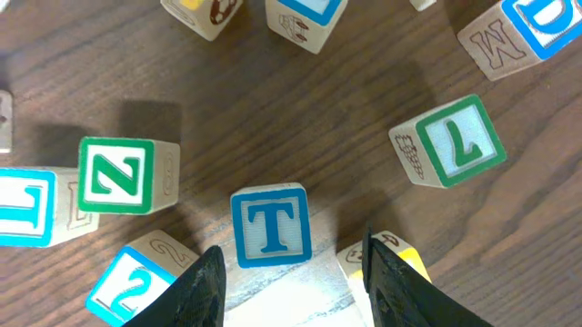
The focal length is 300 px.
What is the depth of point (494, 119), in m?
0.149
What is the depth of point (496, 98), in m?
0.149
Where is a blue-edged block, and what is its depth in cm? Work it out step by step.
Location: (269, 207)
Edge pixels: (233, 229), (308, 221)
Span in pixels = √((308 - 233)² + (229 - 221)²) = 75 px
Physical span ≈ 3.0 cm
Depth = focal length · physical span / span in pixels = 300 · 3.0 / 75 = 12.0 cm
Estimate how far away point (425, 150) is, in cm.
11.7
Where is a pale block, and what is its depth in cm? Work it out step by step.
Location: (446, 142)
Edge pixels: (431, 110), (463, 180)
Span in pixels = √((463 - 431)² + (180 - 110)²) = 77 px
Physical span ≈ 3.1 cm
Depth = focal length · physical span / span in pixels = 300 · 3.1 / 77 = 12.1 cm
